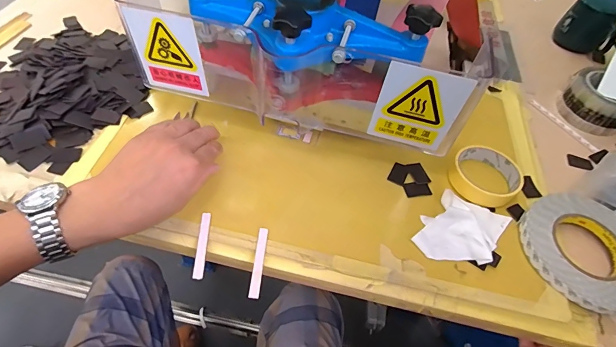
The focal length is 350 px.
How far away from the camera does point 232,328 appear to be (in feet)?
3.58

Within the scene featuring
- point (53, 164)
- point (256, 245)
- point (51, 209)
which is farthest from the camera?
point (53, 164)

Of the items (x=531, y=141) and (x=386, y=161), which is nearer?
(x=386, y=161)

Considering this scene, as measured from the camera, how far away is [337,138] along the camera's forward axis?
0.51m

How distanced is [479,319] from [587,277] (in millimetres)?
129

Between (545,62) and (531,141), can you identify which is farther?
(545,62)

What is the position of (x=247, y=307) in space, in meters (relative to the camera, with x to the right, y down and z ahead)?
(-0.196, 0.431, 1.139)

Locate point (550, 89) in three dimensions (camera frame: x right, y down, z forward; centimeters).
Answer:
(43.4, -15.0, 63.2)

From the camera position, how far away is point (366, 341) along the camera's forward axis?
3.729 ft

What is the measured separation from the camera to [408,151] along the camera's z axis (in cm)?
50.2

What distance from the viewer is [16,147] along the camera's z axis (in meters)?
0.45

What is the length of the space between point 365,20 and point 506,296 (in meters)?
0.34

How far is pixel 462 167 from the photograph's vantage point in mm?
485

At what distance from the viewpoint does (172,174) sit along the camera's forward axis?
1.155ft

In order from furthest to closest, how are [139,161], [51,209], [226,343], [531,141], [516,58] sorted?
[226,343] → [516,58] → [531,141] → [139,161] → [51,209]

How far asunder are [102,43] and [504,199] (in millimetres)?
665

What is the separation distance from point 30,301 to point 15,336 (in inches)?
3.66

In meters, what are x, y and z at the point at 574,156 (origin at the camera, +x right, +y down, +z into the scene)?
(0.408, -0.027, 0.544)

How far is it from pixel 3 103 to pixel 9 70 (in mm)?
81

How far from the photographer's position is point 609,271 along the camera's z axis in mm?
421

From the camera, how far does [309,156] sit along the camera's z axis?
1.631 ft

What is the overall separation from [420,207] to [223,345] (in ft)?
2.85

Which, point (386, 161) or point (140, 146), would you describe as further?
point (386, 161)
